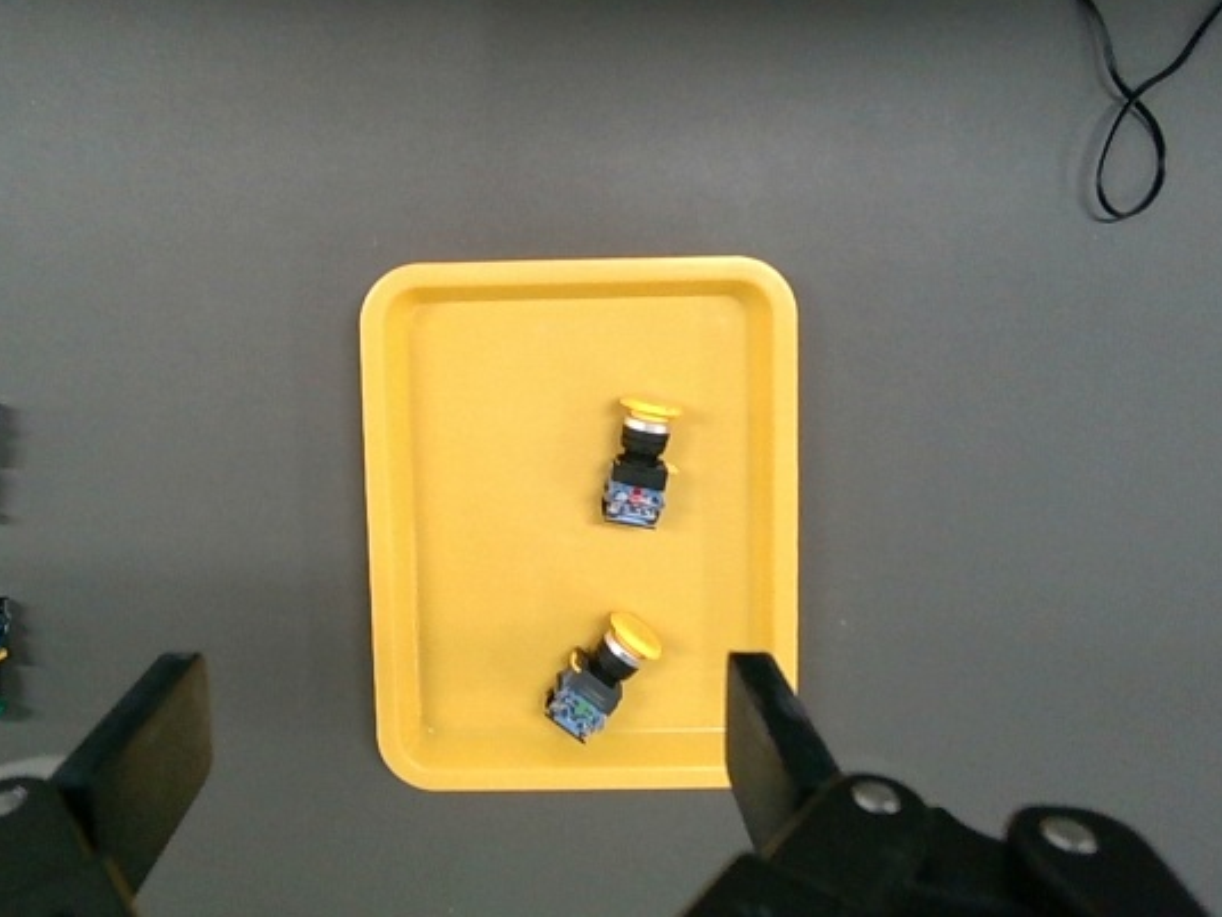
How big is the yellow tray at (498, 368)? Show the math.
Actual size ≈ 33.3 cm
Edges: (579, 261), (579, 788)
Size in the image = 788 - 261 = 527 px
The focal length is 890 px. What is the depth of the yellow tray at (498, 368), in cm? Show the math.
Distance = focal length × actual size / size in the image = 890 × 33.3 / 527 = 56.2 cm
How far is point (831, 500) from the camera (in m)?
0.568
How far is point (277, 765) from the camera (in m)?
0.594
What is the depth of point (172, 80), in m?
0.560
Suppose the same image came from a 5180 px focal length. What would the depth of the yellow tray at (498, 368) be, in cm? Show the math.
Distance = focal length × actual size / size in the image = 5180 × 33.3 / 527 = 327.3 cm
